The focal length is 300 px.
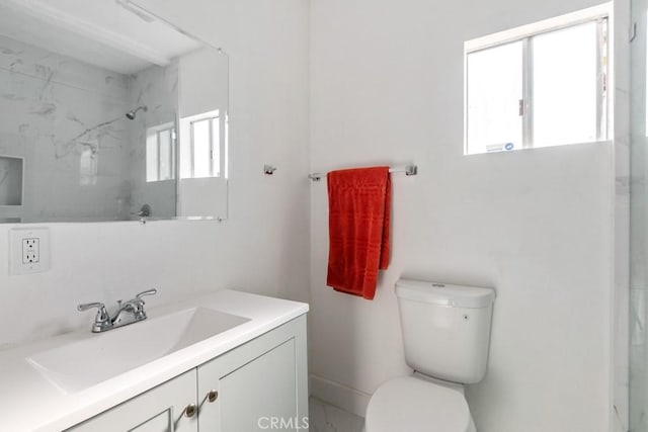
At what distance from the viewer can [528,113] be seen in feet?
4.47

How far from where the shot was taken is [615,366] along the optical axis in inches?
42.8

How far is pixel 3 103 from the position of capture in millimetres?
761

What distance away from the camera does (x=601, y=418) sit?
1151mm

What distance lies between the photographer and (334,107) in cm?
177

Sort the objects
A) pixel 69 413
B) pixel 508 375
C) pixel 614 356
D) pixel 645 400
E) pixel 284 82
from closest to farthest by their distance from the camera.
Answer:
1. pixel 69 413
2. pixel 645 400
3. pixel 614 356
4. pixel 508 375
5. pixel 284 82

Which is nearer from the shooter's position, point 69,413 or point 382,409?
point 69,413

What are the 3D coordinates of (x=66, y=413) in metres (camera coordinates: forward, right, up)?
(0.51, -0.43, -0.33)

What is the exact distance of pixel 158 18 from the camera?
3.57 ft

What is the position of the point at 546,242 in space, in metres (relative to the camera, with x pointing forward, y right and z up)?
(1.24, 0.91, -0.11)

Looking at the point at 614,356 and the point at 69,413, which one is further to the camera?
the point at 614,356

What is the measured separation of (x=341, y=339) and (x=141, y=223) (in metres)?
1.23

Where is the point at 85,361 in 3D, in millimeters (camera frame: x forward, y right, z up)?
(786, -618, -378)

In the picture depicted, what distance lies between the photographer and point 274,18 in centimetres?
162

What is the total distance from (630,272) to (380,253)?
911 millimetres

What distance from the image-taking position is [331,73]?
179 centimetres

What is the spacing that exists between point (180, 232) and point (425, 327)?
1094mm

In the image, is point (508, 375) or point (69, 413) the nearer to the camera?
point (69, 413)

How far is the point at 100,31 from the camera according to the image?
0.96m

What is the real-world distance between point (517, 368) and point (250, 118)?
64.6 inches

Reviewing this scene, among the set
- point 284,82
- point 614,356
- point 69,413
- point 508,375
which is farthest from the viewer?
point 284,82

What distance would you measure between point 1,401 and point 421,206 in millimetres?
1475

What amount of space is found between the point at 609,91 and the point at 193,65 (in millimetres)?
1615
